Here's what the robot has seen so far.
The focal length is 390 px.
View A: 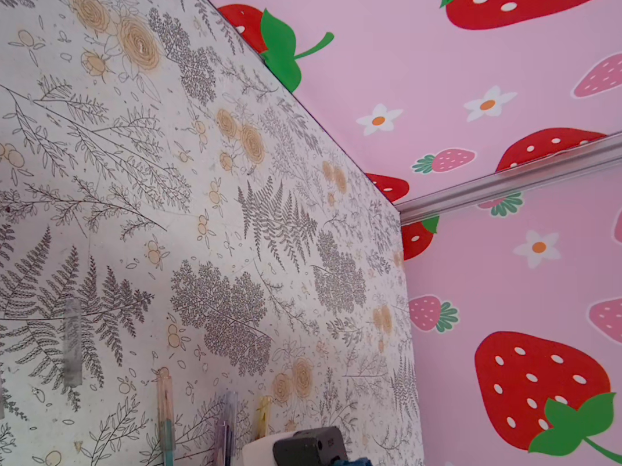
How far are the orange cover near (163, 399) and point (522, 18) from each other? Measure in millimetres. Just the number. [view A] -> 545
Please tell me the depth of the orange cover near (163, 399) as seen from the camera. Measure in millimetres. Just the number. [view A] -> 241
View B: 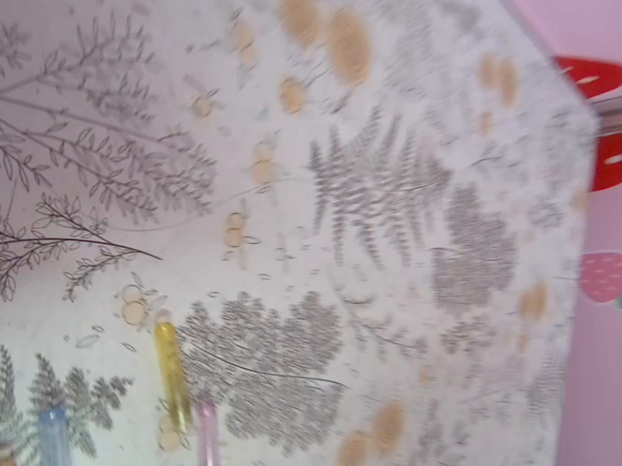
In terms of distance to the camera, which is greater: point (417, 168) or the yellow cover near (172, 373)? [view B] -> point (417, 168)
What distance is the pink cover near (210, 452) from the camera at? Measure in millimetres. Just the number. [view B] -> 174
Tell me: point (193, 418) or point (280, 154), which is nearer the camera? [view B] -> point (193, 418)
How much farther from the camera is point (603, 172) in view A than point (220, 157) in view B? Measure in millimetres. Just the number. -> 557
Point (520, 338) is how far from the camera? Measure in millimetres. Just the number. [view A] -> 707
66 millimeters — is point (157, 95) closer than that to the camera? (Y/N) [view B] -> N
